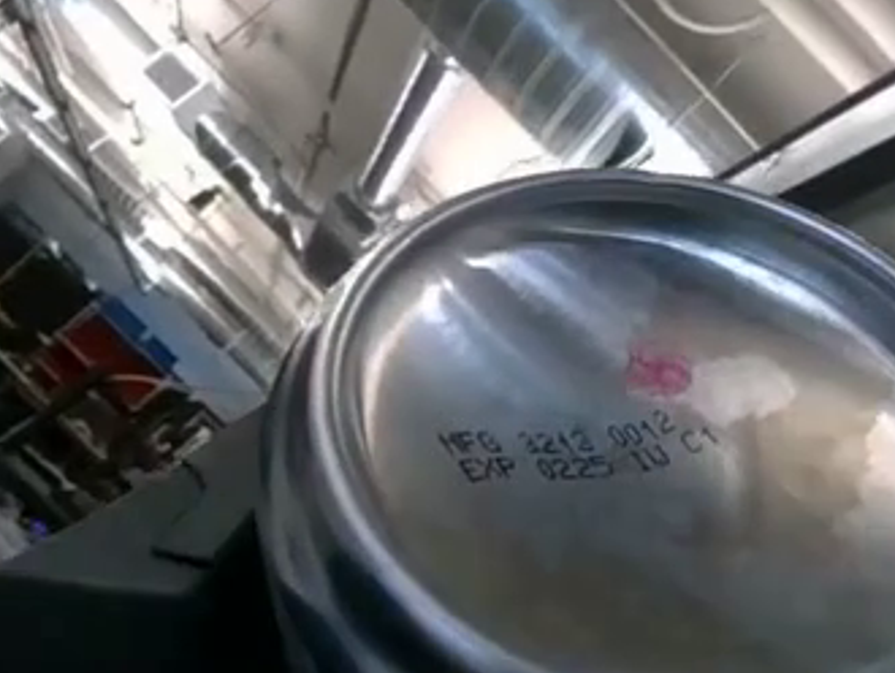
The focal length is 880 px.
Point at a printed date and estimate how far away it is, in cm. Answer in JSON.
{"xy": [584, 438], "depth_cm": 8.0}
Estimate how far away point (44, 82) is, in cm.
486.1
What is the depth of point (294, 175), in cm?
490.7
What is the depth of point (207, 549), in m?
0.079
